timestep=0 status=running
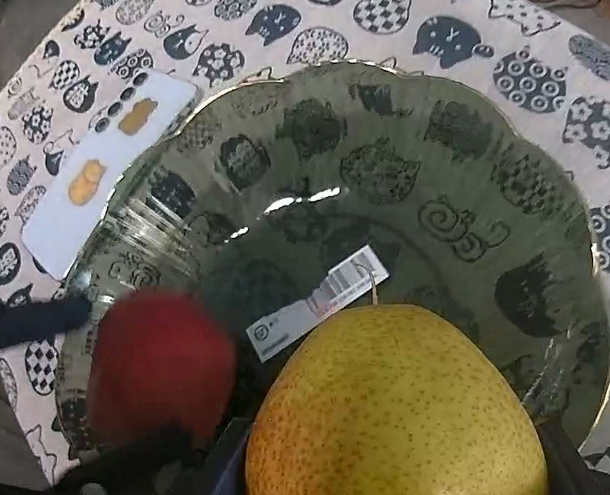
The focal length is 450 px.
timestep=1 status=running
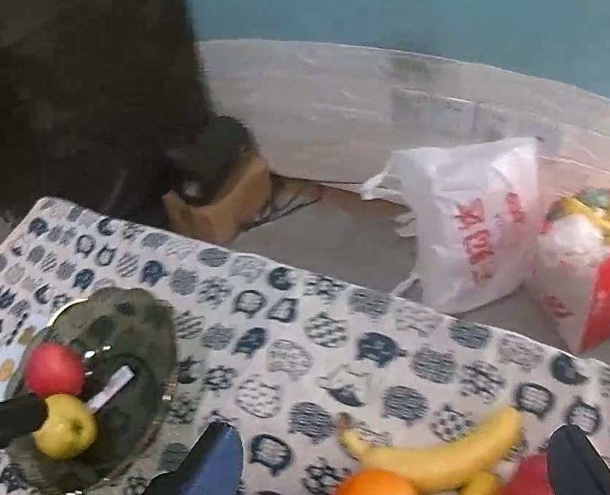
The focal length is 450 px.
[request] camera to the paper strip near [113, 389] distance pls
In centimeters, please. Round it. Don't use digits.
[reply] forty-five centimetres
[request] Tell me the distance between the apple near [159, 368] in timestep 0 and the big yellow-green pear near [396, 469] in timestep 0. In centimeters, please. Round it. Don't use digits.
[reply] eleven centimetres
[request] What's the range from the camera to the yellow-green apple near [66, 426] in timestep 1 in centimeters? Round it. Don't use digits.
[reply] thirty-seven centimetres
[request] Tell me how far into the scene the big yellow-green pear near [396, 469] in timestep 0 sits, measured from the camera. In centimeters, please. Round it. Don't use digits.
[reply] seven centimetres
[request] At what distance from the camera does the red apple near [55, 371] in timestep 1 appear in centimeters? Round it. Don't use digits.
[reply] forty-one centimetres
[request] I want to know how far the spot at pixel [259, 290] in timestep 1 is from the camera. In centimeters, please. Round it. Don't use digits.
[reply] forty-eight centimetres
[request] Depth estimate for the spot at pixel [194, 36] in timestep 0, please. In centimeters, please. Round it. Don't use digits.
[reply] thirty-two centimetres
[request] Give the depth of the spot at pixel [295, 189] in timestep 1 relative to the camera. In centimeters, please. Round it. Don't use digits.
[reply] one hundred nineteen centimetres
